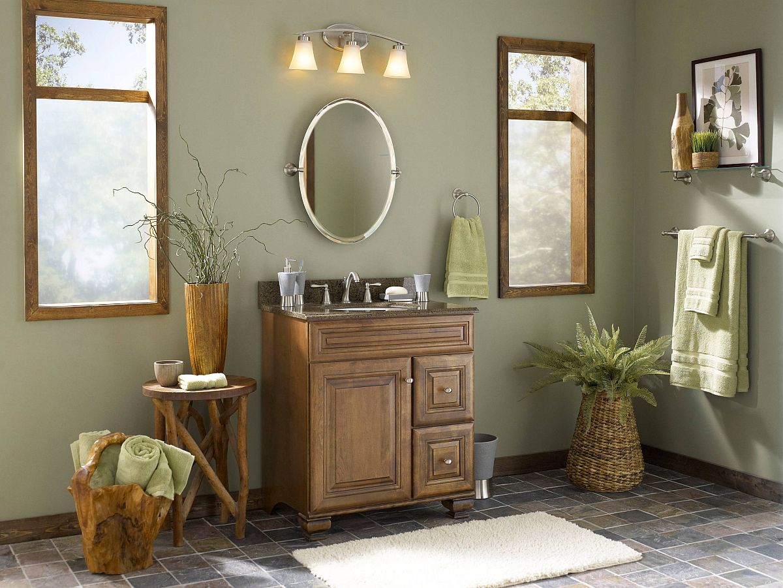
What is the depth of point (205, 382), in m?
3.168
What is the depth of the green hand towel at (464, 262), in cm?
391.6
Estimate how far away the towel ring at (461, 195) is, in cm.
396.9
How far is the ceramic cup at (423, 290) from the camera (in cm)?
372.3
